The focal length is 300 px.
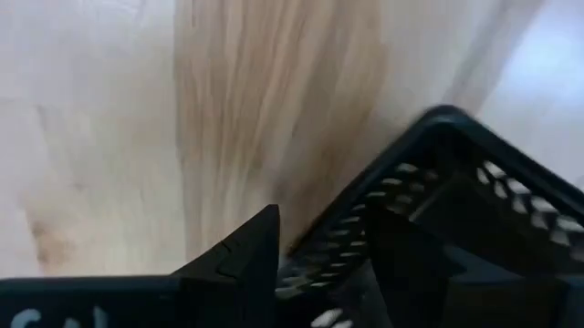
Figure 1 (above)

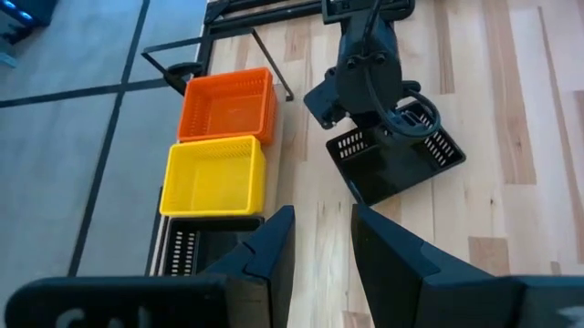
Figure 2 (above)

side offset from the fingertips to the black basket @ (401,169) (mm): right by 156
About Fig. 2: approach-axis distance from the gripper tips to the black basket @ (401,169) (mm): 336
